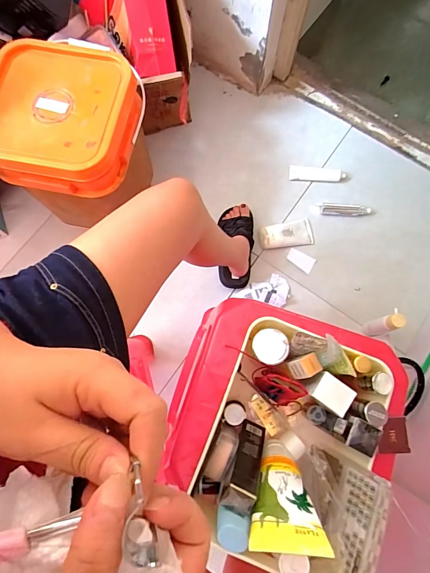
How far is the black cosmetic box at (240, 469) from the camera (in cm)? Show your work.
Edges: (260, 425), (231, 510)
Actual size ≈ 10.2 cm
Apparent size = √((260 - 231)² + (510 - 425)²) = 90 px
Focal length ≈ 330 px
Distance from the camera = focal length × actual size / apparent size = 330 × 10.2 / 90 = 37.4 cm
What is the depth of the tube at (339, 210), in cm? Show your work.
Edges: (312, 208), (372, 212)
Actual size ≈ 19.0 cm
Apparent size = √((372 - 312)² + (212 - 208)²) = 60 px
Distance from the camera = focal length × actual size / apparent size = 330 × 19.0 / 60 = 104.5 cm
